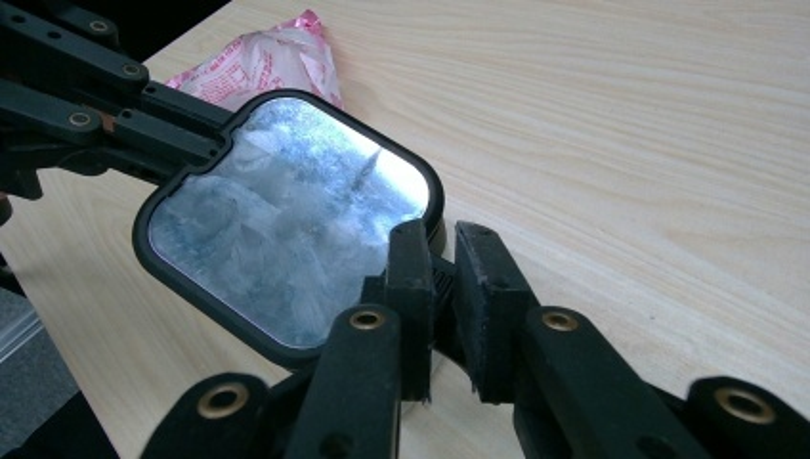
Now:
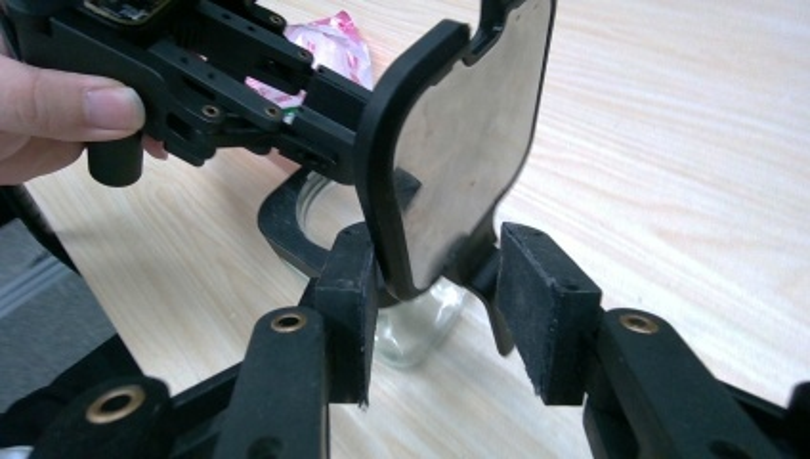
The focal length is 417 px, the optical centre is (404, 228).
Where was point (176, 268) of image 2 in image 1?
[143, 315]
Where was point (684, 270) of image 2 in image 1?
[702, 278]
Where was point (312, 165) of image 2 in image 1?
moved
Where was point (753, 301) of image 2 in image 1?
[787, 311]
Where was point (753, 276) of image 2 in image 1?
[785, 279]
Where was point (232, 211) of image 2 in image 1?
hidden
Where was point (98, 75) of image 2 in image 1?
out of view
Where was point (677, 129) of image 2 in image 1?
[682, 108]
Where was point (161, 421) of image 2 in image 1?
on the gripper
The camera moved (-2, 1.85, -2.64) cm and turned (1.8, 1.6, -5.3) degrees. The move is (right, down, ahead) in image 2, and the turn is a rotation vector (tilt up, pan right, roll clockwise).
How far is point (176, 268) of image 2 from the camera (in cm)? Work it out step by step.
In image 1: (143, 315)
Lens distortion: small
Without the rotation = (143, 315) rotated by (-1.8, -1.6, 5.3) degrees = (117, 305)
Parallax in x = 117 - 176 = -59 px
Pixels from centre = 117 - 404 = -287 px
Depth = (focal length × move right - pixels from centre × move ahead) / parallax = (417 × (-2) - (-287) × (-2.64)) / (-59) = (-834 - 757.68) / (-59) = -1591.68 / (-59) = 27.0 cm
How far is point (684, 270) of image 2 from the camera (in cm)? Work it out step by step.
In image 1: (702, 278)
Lens distortion: small
Without the rotation = (702, 278) rotated by (-1.8, -1.6, 5.3) degrees = (680, 317)
Parallax in y = 317 - 270 = 47 px
Pixels from centre = 317 - 228 = 89 px
Depth = (focal length × move down - pixels from centre × move ahead) / parallax = (417 × 1.85 - 89 × (-2.64)) / 47 = (771.45 - (-234.96)) / 47 = 1006.41 / 47 = 21.4 cm
